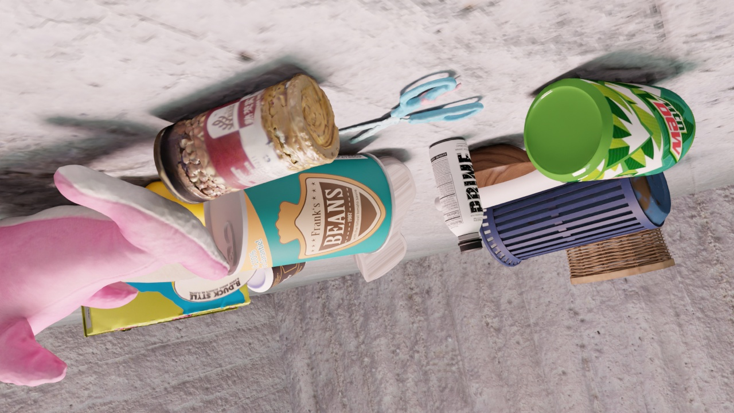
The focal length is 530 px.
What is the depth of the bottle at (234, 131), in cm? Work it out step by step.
Edges: (156, 167), (333, 112)
Real size across the view ~ 11.8 cm
Size in the image = sqrt((333 - 156)**2 + (167 - 112)**2) = 185 px
Depth = focal length * real size / size in the image = 530 * 11.8 / 185 = 33.8 cm
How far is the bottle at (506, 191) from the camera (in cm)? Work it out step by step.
Edges: (438, 210), (548, 178)
Real size across the view ~ 15.7 cm
Size in the image = sqrt((548 - 438)**2 + (210 - 178)**2) = 115 px
Depth = focal length * real size / size in the image = 530 * 15.7 / 115 = 72.4 cm
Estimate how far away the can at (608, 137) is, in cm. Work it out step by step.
Edges: (523, 133), (695, 133)
Real size across the view ~ 15.0 cm
Size in the image = 695 - 523 = 172 px
Depth = focal length * real size / size in the image = 530 * 15.0 / 172 = 46.2 cm
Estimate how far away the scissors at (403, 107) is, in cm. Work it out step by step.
Edges: (339, 131), (480, 96)
Real size across the view ~ 12.0 cm
Size in the image = sqrt((480 - 339)**2 + (131 - 96)**2) = 145 px
Depth = focal length * real size / size in the image = 530 * 12.0 / 145 = 43.9 cm
